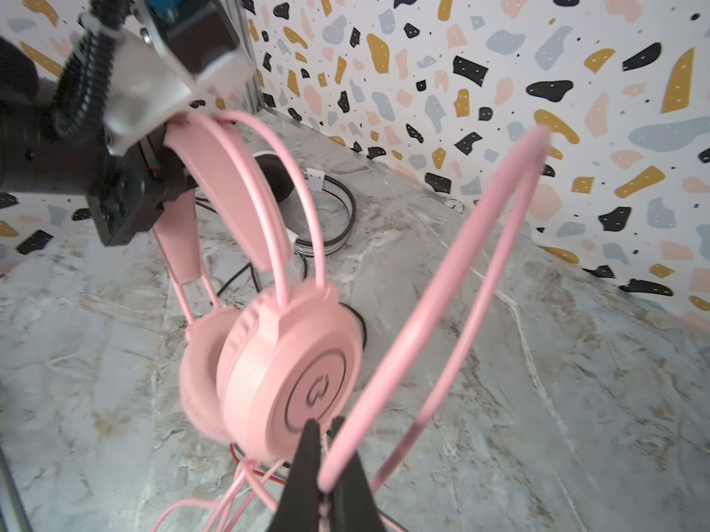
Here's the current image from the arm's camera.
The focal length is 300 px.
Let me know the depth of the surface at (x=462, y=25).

approximately 42.7 centimeters

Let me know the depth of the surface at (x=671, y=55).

approximately 34.1 centimeters

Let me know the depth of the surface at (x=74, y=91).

approximately 12.6 centimeters

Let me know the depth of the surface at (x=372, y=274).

approximately 49.5 centimeters

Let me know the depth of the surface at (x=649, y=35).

approximately 34.1 centimeters

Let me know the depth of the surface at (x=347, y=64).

approximately 57.0 centimeters

